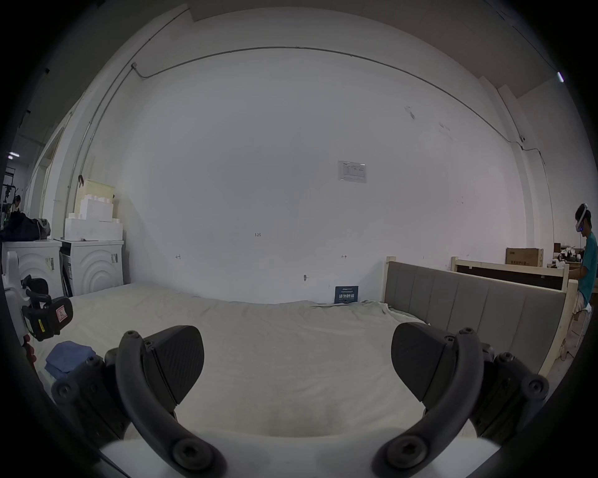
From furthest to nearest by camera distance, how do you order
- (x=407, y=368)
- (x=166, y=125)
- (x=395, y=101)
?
(x=395, y=101) > (x=166, y=125) > (x=407, y=368)

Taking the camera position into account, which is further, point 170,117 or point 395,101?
point 395,101

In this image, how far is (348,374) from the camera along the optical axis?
0.44 m

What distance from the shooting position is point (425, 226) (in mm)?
1290

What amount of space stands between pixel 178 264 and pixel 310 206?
110.8cm

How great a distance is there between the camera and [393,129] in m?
1.28

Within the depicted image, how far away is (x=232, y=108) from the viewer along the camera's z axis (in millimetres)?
1200

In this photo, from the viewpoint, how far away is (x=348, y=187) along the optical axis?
125.2 cm

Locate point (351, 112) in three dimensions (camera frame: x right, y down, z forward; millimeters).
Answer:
(459, -1116, 1259)

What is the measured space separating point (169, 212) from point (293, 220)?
100.8 cm

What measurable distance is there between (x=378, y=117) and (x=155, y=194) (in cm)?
209.9

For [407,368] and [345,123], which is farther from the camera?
[345,123]

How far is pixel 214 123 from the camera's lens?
1192 mm

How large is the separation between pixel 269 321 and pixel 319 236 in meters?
0.67

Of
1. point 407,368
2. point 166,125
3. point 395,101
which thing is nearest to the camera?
point 407,368

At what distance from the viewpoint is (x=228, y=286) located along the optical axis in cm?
118.3

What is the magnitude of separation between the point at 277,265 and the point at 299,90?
1543mm

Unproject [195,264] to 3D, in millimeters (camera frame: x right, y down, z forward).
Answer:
(-780, 187, 1175)

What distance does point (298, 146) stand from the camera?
1.23 m

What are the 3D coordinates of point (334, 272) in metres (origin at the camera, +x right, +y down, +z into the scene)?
(0.250, 0.236, 1.235)

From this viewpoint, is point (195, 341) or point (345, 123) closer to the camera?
point (195, 341)

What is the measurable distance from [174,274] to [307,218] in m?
1.14

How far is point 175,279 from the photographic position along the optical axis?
45.64 inches
